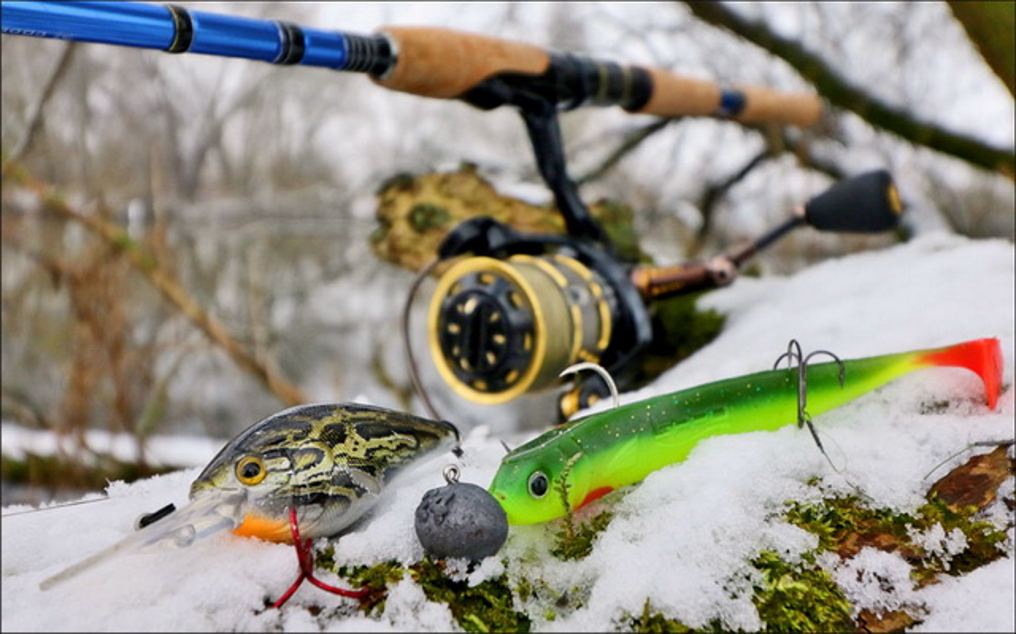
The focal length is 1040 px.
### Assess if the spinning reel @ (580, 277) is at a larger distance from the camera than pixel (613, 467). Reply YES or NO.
YES.

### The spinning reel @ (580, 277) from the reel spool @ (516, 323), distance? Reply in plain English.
Around 0.036 metres.

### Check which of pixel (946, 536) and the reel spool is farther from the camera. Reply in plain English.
It's the reel spool.

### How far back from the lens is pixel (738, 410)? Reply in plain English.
About 0.202 metres from the camera.

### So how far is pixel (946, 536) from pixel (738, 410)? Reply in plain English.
It's about 0.043 metres.

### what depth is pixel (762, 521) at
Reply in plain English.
It's about 0.185 metres away.

